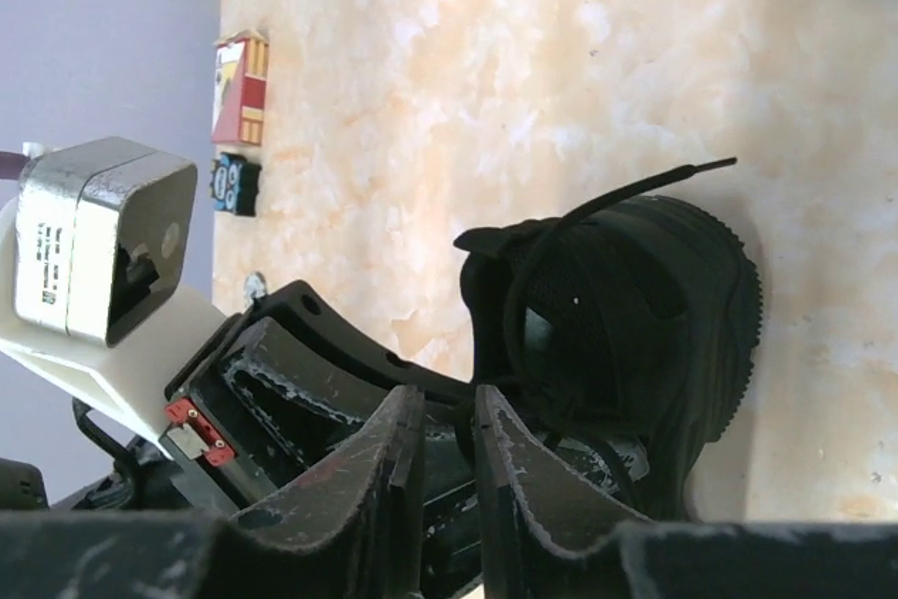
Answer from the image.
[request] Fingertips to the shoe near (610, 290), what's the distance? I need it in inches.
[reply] 3.0in
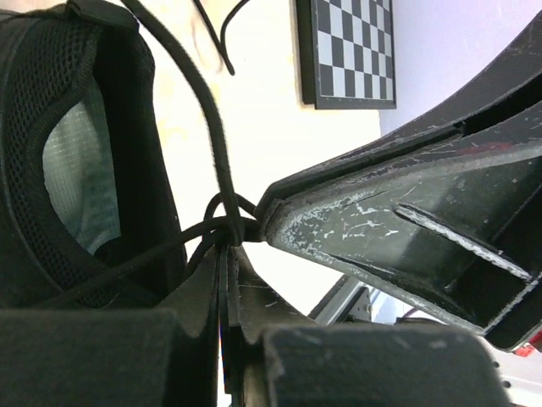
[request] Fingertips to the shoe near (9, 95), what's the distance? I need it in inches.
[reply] 3.6in
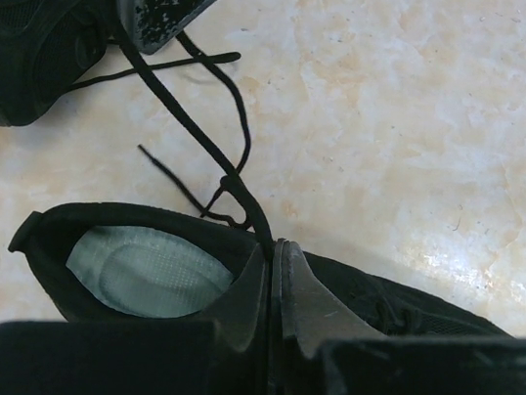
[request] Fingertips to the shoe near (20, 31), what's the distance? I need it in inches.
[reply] 8.8in
